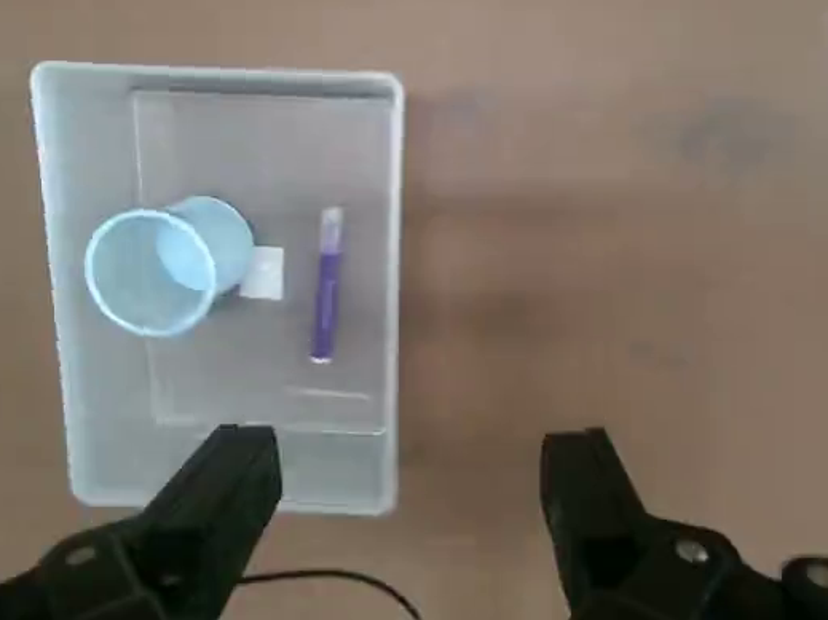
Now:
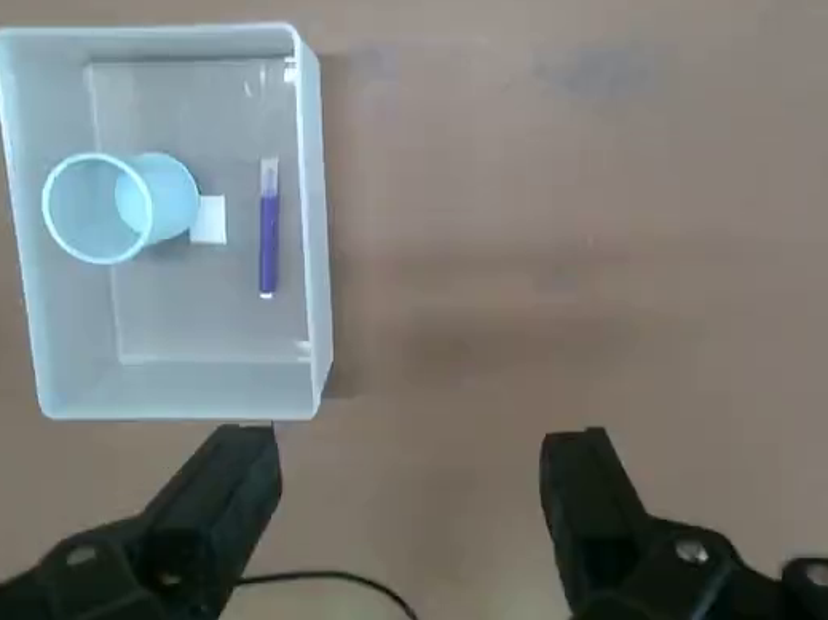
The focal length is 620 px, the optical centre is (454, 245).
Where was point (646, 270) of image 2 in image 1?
[746, 348]
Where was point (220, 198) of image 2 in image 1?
[279, 250]
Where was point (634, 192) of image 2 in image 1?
[740, 264]
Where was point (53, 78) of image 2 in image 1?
[97, 112]
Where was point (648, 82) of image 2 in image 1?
[768, 145]
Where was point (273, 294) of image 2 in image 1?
[331, 359]
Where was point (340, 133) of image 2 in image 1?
[420, 184]
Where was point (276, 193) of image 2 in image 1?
[339, 249]
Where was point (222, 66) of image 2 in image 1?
[289, 102]
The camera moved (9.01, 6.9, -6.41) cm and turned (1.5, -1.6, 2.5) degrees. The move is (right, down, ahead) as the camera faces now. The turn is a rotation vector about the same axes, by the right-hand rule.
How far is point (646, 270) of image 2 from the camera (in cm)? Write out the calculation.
Same point in image 1: (746, 348)
Lens distortion: small
Corrected for the turn = (746, 348) rotated by (-1.5, 1.6, -2.5) degrees = (773, 353)
Disparity in x = 773 - 646 = 127 px
Pixels from centre = 773 - 454 = 319 px
Depth = (focal length · move right - pixels from centre · move ahead) / disparity = (620 · 9.01 - 319 · (-6.41)) / 127 = (5586.2 - (-2044.79)) / 127 = 7630.99 / 127 = 60.1 cm
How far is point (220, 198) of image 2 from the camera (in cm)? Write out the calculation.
Same point in image 1: (279, 250)
Lens distortion: small
Corrected for the turn = (279, 250) rotated by (-1.5, 1.6, -2.5) degrees = (298, 273)
Disparity in x = 298 - 220 = 78 px
Pixels from centre = 298 - 454 = -156 px
Depth = (focal length · move right - pixels from centre · move ahead) / disparity = (620 · 9.01 - (-156) · (-6.41)) / 78 = (5586.2 - 999.96) / 78 = 4586.24 / 78 = 58.8 cm
